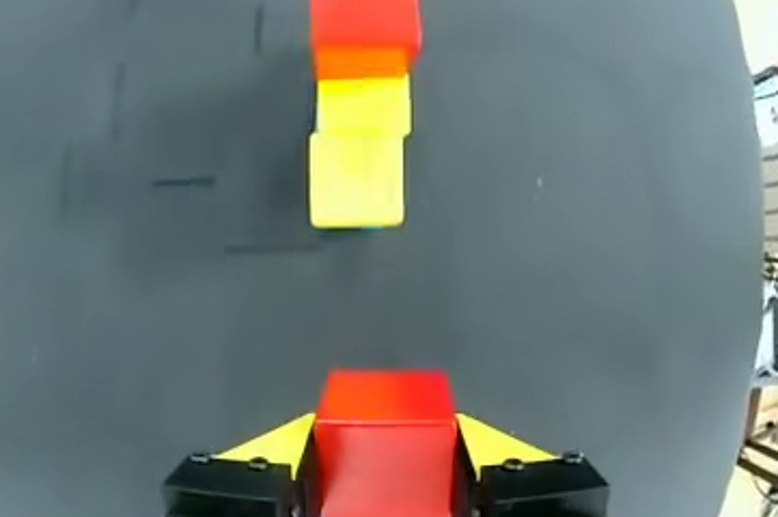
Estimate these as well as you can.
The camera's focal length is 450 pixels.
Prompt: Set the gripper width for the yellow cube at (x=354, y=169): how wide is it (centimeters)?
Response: roughly 3.1 centimetres

